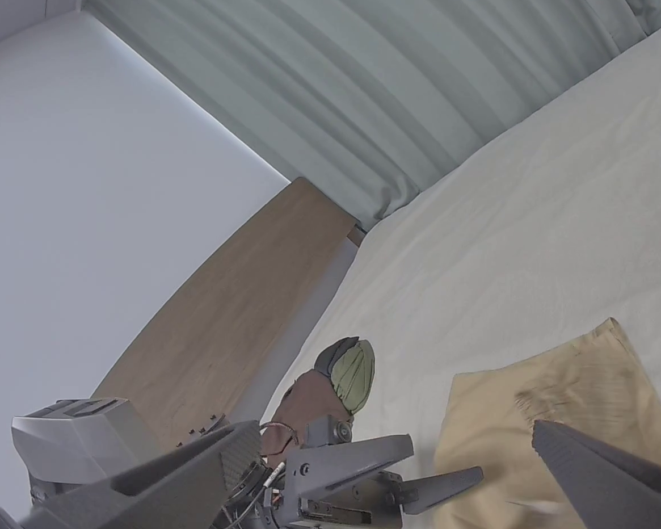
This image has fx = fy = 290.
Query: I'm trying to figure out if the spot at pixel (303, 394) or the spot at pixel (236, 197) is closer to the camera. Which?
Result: the spot at pixel (303, 394)
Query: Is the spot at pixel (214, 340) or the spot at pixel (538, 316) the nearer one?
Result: the spot at pixel (538, 316)
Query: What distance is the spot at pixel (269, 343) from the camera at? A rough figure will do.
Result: ~1.09 m
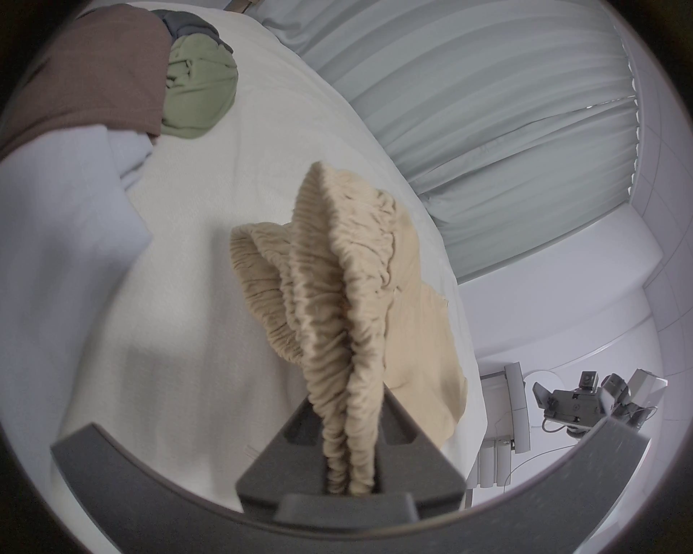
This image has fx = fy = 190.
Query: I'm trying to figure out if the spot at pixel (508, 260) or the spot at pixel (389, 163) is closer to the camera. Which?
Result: the spot at pixel (389, 163)
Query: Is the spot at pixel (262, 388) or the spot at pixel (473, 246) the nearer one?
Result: the spot at pixel (262, 388)
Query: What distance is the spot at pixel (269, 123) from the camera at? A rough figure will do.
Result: ~0.17 m
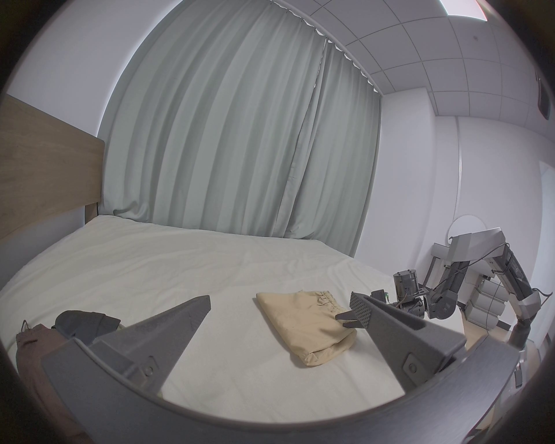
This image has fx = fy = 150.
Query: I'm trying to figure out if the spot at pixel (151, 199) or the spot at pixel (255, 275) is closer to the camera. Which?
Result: the spot at pixel (255, 275)
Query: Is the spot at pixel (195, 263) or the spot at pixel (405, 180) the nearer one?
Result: the spot at pixel (195, 263)
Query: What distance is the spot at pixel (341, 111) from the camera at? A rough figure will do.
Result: ~1.37 m
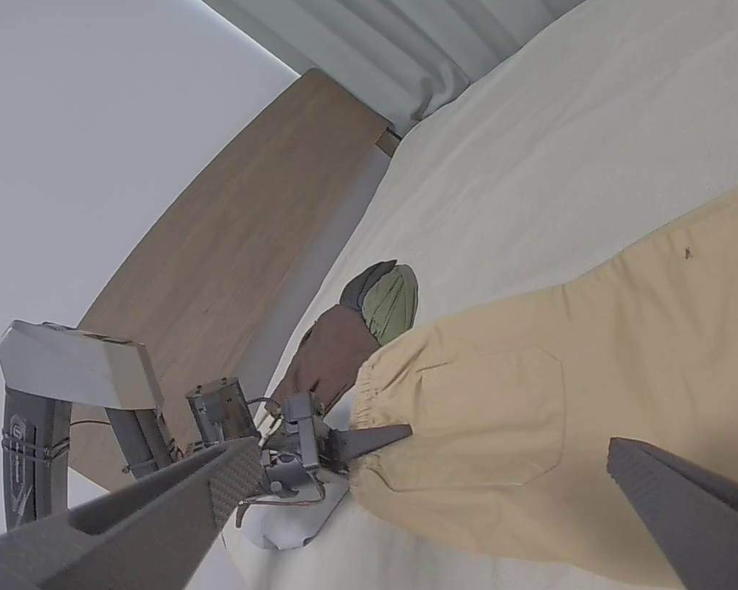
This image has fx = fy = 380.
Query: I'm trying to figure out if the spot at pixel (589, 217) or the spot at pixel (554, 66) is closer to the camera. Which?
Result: the spot at pixel (589, 217)
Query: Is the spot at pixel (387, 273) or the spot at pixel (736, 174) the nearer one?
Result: the spot at pixel (736, 174)
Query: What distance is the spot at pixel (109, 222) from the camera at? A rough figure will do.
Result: ~0.97 m
